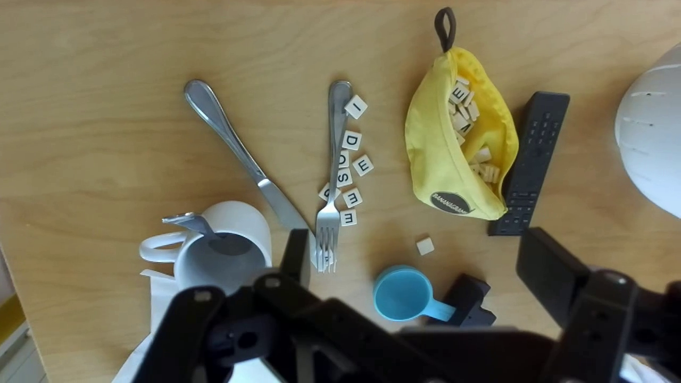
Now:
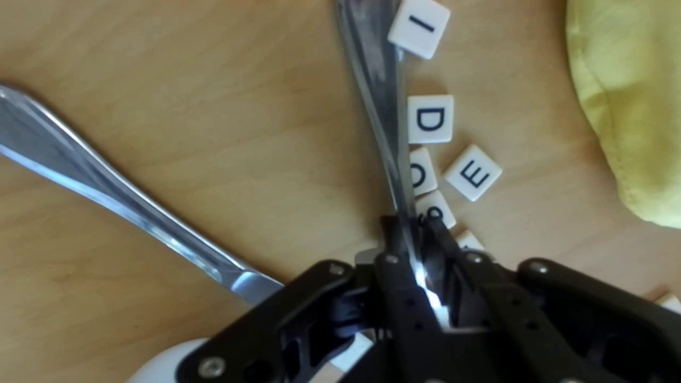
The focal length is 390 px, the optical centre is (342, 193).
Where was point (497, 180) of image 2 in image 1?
[371, 170]
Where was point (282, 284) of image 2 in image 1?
[278, 189]
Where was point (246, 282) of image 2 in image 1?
[265, 183]
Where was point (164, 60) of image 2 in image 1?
[264, 91]
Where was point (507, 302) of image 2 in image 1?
on the gripper
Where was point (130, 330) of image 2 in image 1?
[206, 191]
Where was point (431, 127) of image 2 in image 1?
[351, 143]
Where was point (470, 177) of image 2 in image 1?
[361, 166]
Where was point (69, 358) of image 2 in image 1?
[175, 197]
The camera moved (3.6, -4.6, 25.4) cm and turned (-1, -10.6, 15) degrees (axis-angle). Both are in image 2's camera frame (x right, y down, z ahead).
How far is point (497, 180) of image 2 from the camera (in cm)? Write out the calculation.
In image 1: (371, 170)
Lens distortion: small
Corrected for the turn = (371, 170) rotated by (1, 10.6, -15) degrees = (436, 146)
Disparity in x = 436 - 497 = -61 px
Pixels from centre = 436 - 342 = 94 px
Depth = (focal length · move right - pixels from centre · move ahead) / disparity = (390 · 3.6 - 94 · 25.4) / (-61) = (1404 - 2387.6) / (-61) = -983.6 / (-61) = 16.1 cm
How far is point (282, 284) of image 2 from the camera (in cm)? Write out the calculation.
In image 1: (278, 189)
Lens distortion: small
Corrected for the turn = (278, 189) rotated by (1, 10.6, -15) degrees = (350, 189)
Disparity in y = 189 - 284 = -95 px
Pixels from centre = 189 - 193 = -4 px
Depth = (focal length · move down - pixels from centre · move ahead) / disparity = (390 · (-4.6) - (-4) · 25.4) / (-95) = (-1794 - (-101.6)) / (-95) = -1692.4 / (-95) = 17.8 cm
